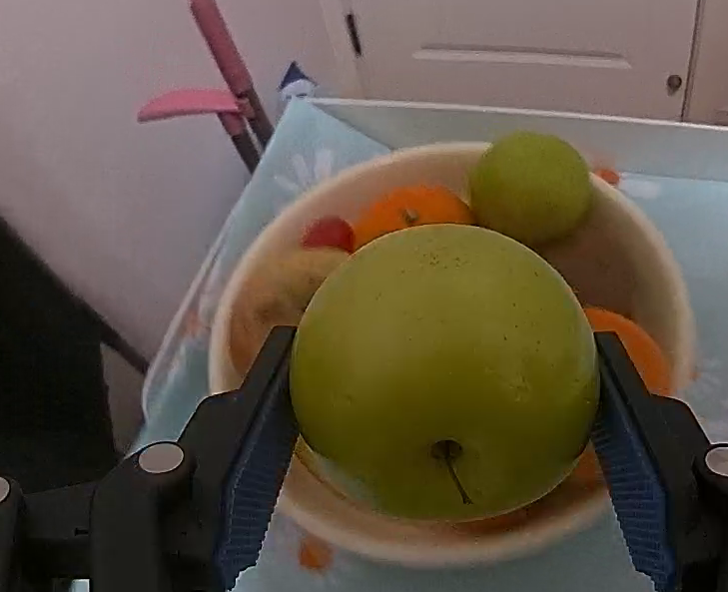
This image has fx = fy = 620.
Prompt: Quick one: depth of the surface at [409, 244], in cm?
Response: 10.4cm.

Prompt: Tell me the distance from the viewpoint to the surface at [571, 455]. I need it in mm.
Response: 99mm.

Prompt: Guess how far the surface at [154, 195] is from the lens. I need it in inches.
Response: 35.2in.

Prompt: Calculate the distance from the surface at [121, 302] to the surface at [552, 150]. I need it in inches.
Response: 30.0in.

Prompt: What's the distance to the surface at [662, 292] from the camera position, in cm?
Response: 23.0cm.

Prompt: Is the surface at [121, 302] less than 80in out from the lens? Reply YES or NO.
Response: YES.

